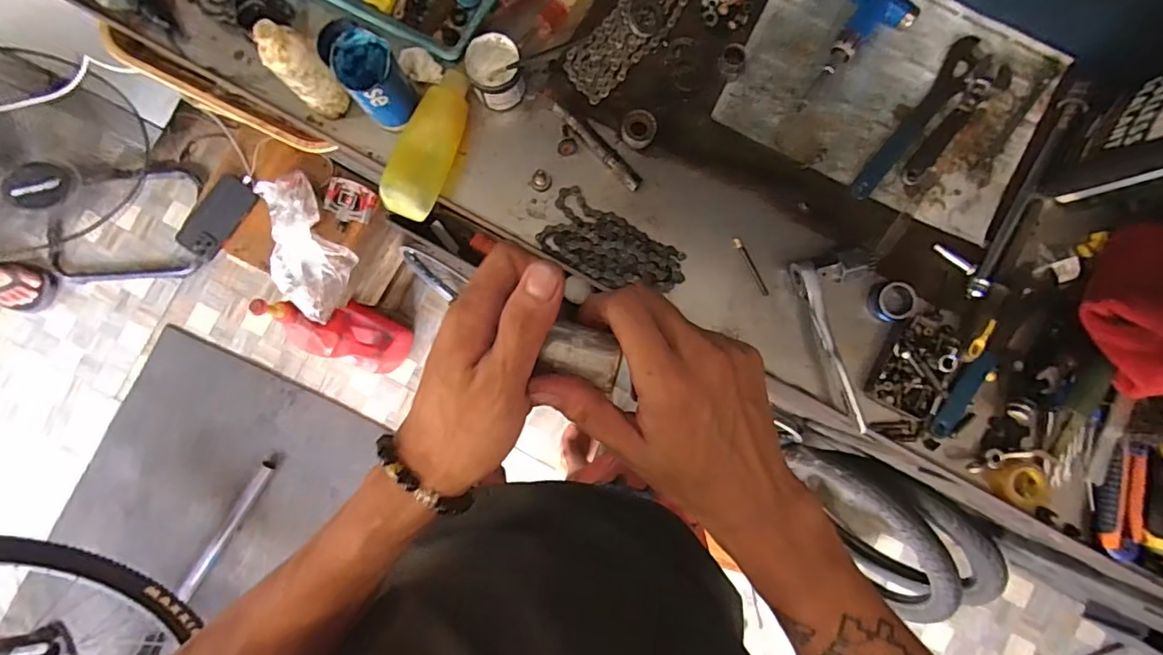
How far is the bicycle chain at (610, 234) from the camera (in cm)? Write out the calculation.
Edge pixels: (554, 198), (685, 280)
Actual size ≈ 15.2 cm
Apparent size = √((685 - 554)² + (280 - 198)²) = 155 px
Focal length ≈ 530 px
Distance from the camera = focal length · actual size / apparent size = 530 · 15.2 / 155 = 52.0 cm
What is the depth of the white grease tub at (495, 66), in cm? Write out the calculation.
Edge pixels: (494, 31), (494, 110)
Actual size ≈ 7.7 cm
Apparent size = 110 - 31 = 79 px
Distance from the camera = focal length · actual size / apparent size = 530 · 7.7 / 79 = 51.7 cm
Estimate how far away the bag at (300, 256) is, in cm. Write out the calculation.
Edge pixels: (258, 180), (339, 307)
Actual size ≈ 28.2 cm
Apparent size = √((339 - 258)² + (307 - 180)²) = 151 px
Distance from the camera = focal length · actual size / apparent size = 530 · 28.2 / 151 = 99.0 cm
